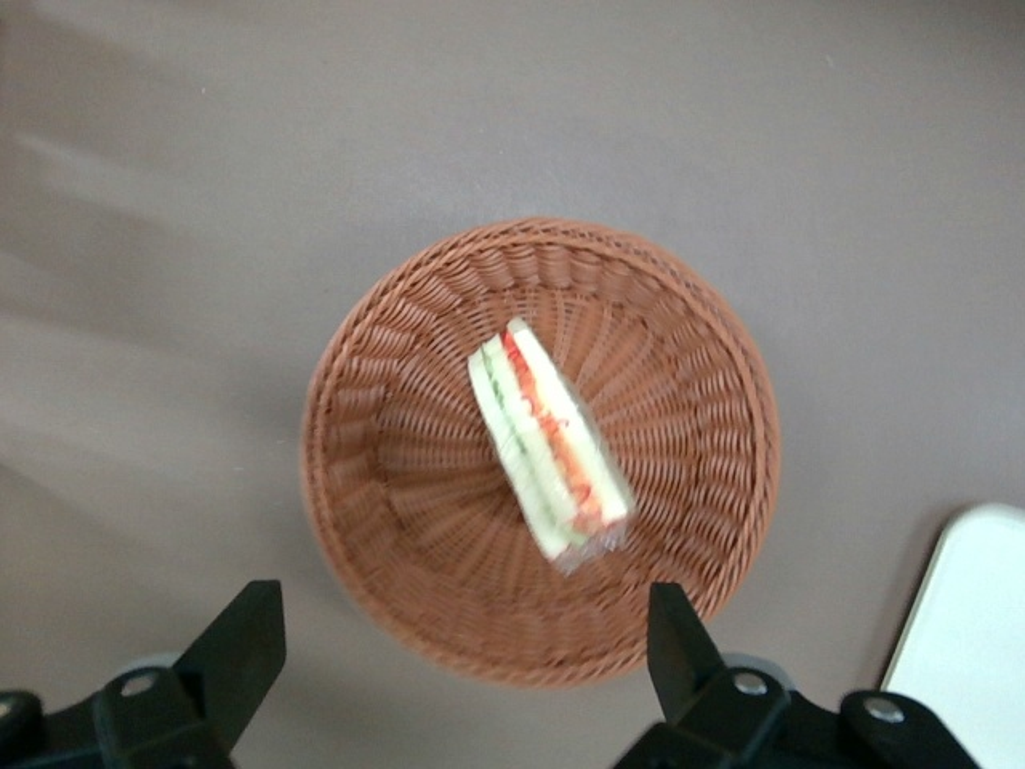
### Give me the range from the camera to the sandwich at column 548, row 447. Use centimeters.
33.3 centimeters

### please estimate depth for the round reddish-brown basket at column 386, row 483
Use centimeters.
42.4 centimeters

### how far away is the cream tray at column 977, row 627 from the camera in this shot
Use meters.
0.450 meters

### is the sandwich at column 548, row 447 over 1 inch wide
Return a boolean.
True

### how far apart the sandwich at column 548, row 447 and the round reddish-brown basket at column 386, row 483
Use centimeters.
14.3 centimeters

